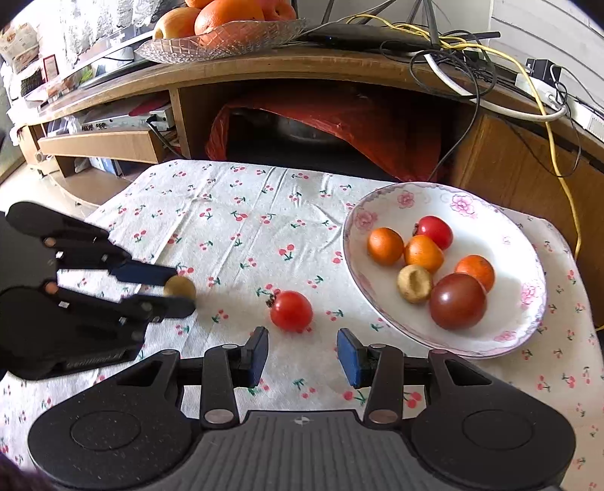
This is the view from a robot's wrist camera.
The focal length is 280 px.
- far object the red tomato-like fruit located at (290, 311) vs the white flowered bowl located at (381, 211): The white flowered bowl.
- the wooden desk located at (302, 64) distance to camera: 23 centimetres.
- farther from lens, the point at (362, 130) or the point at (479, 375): The point at (362, 130).
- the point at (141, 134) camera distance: 32 centimetres.
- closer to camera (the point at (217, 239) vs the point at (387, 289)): The point at (387, 289).
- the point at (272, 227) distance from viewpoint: 25 centimetres.
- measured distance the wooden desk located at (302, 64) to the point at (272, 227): 17 centimetres.
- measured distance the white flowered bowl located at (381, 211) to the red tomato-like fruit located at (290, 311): 13 centimetres.
